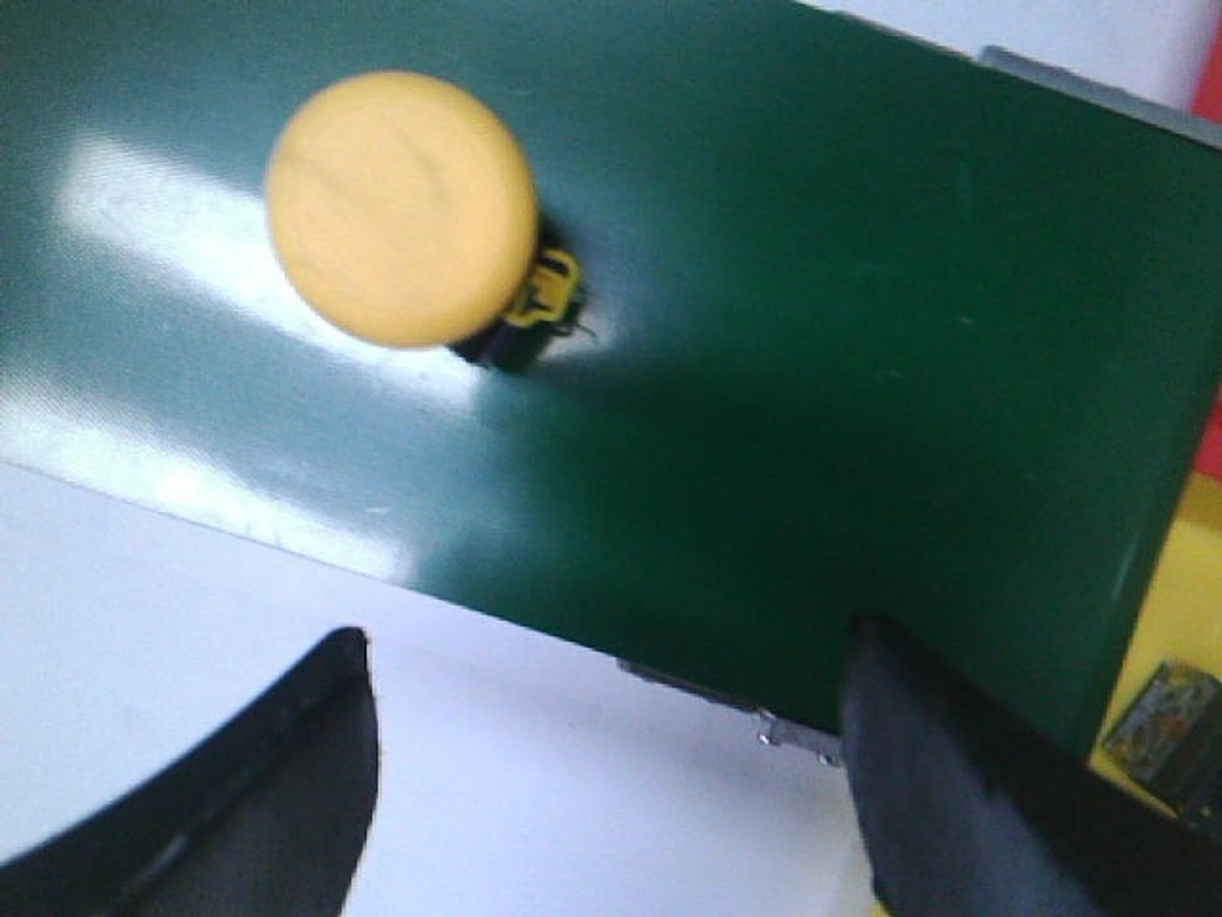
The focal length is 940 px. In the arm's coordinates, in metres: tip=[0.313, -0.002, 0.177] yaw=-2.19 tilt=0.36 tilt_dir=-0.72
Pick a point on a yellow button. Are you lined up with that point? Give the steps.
Yellow button: at (398, 209)
Where the gripper would land: (609, 580)
Error right in the image ≈ -0.031 m
Error up in the image ≈ 0.066 m
Image right, in the arm's axes = (cos(yaw), sin(yaw)) = (cos(-2.19), sin(-2.19)) = (-0.580, -0.814)
Image up, in the arm's axes = (-sin(yaw), cos(yaw)) = (0.814, -0.580)
Move = error right × image right + error up × image up = -0.031 × (-0.580, -0.814) + 0.066 × (0.814, -0.580) = (0.072, -0.013) m
Goal = tip + move = (0.313, -0.002) + (0.072, -0.013) = (0.385, -0.015) m
Length of the move = √(0.072² + (-0.013)²) = 0.073 m
Lined up (within 0.02 m)? 0.073 ≥ 0.02, so no
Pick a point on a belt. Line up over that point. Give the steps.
Belt: at (802, 383)
Where the gripper would land: (609, 580)
Error right in the image ≈ 0.044 m
Error up in the image ≈ 0.043 m
Image right, in the arm's axes = (cos(yaw), sin(yaw)) = (cos(-2.19), sin(-2.19)) = (-0.580, -0.814)
Image up, in the arm's axes = (-sin(yaw), cos(yaw)) = (0.814, -0.580)
Move = error right × image right + error up × image up = 0.044 × (-0.580, -0.814) + 0.043 × (0.814, -0.580) = (0.009, -0.061) m
Goal = tip + move = (0.313, -0.002) + (0.009, -0.061) = (0.322, -0.063) m
Length of the move = √(0.009² + (-0.061)²) = 0.062 m
Already lined up (within 0.02 m)? 0.062 ≥ 0.02, so no
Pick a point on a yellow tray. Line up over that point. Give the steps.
Yellow tray: at (1182, 595)
Where the gripper would land: (609, 580)
Error right in the image ≈ 0.172 m
Error up in the image ≈ -0.019 m
Image right, in the arm's axes = (cos(yaw), sin(yaw)) = (cos(-2.19), sin(-2.19)) = (-0.580, -0.814)
Image up, in the arm's axes = (-sin(yaw), cos(yaw)) = (0.814, -0.580)
Move = error right × image right + error up × image up = 0.172 × (-0.580, -0.814) + (-0.019) × (0.814, -0.580) = (-0.115, -0.129) m
Goal = tip + move = (0.313, -0.002) + (-0.115, -0.129) = (0.198, -0.131) m
Length of the move = √((-0.115)² + (-0.129)²) = 0.173 m
Already lined up (within 0.02 m)? 0.173 ≥ 0.02, so no
